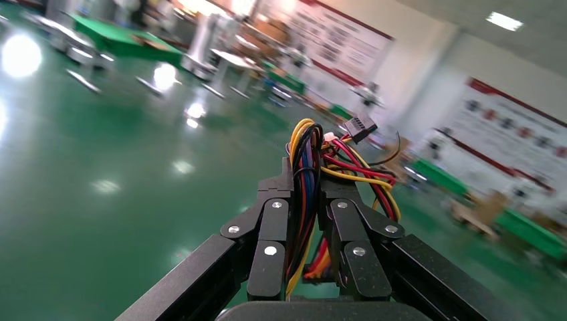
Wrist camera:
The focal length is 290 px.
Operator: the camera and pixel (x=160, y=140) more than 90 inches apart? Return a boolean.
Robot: true
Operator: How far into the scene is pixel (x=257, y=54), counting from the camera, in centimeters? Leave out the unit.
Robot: 679.0
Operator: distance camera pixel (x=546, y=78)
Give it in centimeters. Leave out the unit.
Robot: 579.2
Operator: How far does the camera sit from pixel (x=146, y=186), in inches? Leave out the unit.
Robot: 89.4
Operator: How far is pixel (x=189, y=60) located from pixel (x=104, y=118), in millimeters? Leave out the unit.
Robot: 2693
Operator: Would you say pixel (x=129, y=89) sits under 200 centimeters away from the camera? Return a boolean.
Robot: false
